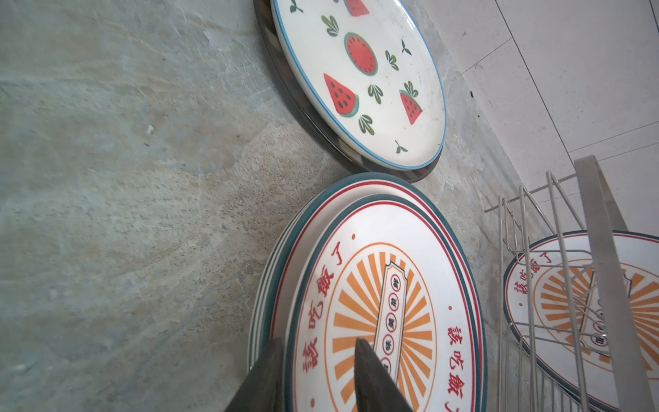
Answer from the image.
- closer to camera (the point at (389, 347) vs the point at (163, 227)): the point at (163, 227)
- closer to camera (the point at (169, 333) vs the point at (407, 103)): the point at (169, 333)
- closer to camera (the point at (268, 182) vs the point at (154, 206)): the point at (154, 206)
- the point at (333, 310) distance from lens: 12.6 centimeters
